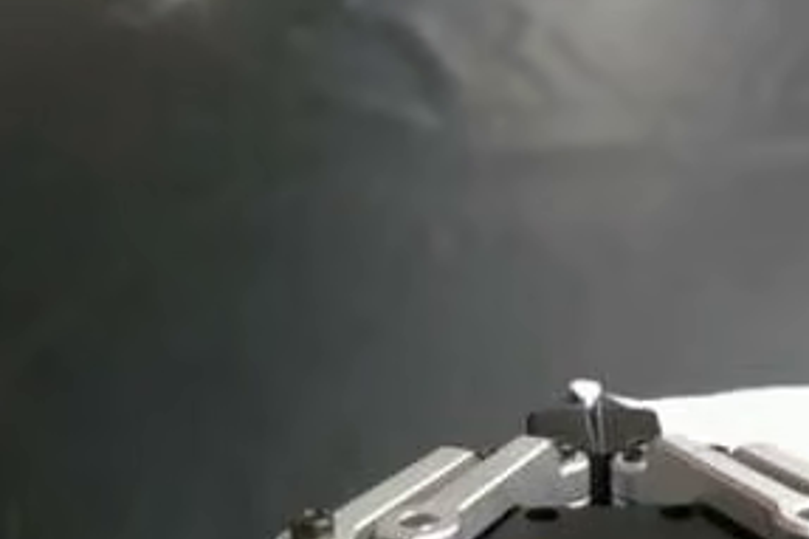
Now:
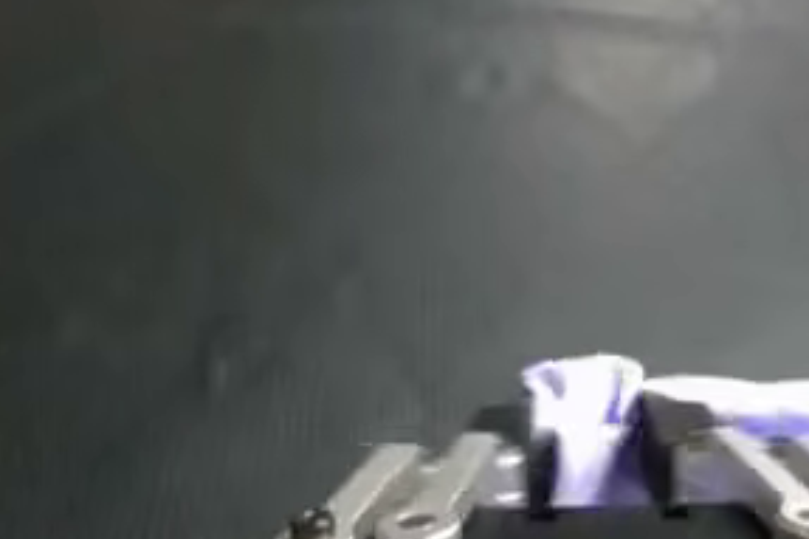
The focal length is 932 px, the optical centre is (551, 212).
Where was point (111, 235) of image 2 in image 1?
[123, 456]
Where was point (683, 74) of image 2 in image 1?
[639, 201]
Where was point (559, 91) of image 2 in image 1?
[524, 238]
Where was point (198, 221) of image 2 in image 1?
[203, 428]
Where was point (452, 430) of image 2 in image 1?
out of view
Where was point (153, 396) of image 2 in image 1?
out of view
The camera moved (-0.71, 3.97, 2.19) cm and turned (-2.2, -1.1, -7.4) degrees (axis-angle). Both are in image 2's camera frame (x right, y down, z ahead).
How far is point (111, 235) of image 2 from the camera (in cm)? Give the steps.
Match in image 1: (123, 456)
Lens distortion: small
Without the rotation = (123, 456) rotated by (2.2, 1.1, 7.4) degrees = (123, 361)
Disparity in y = 361 - 235 = 126 px
Pixels from centre = 361 - 212 = 149 px
Depth = (focal length * move down - pixels from centre * move ahead) / disparity = (932 * 3.97 - 149 * 2.19) / 126 = (3700.04 - 326.31) / 126 = 3373.73 / 126 = 26.8 cm
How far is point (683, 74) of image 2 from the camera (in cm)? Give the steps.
Match in image 1: (639, 201)
Lens distortion: small
Without the rotation = (639, 201) rotated by (2.2, 1.1, 7.4) degrees = (660, 178)
Disparity in y = 178 - 74 = 104 px
Pixels from centre = 178 - 212 = -34 px
Depth = (focal length * move down - pixels from centre * move ahead) / disparity = (932 * 3.97 - (-34) * 2.19) / 104 = (3700.04 - (-74.46)) / 104 = 3774.5 / 104 = 36.3 cm
